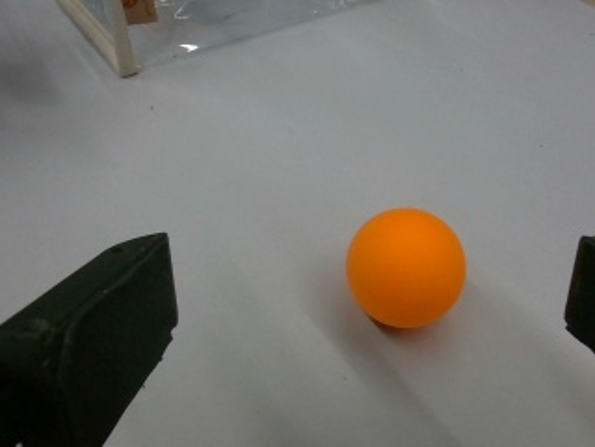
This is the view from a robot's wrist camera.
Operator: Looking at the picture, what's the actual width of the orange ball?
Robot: 3.7 cm
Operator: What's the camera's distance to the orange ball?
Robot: 12.1 cm
